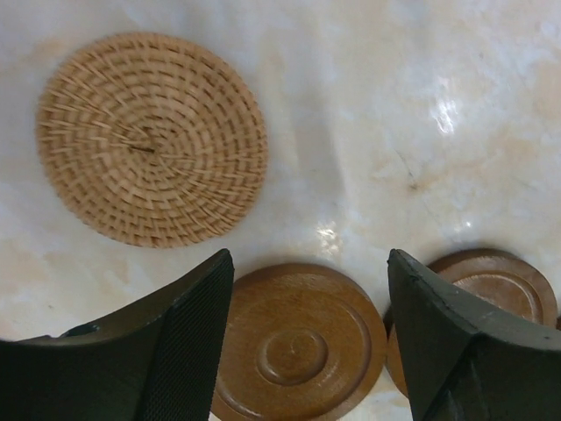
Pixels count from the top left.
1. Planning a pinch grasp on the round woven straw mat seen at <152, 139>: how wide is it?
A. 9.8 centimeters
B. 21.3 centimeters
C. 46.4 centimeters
A
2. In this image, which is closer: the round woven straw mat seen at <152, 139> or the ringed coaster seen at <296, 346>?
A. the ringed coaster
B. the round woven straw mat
B
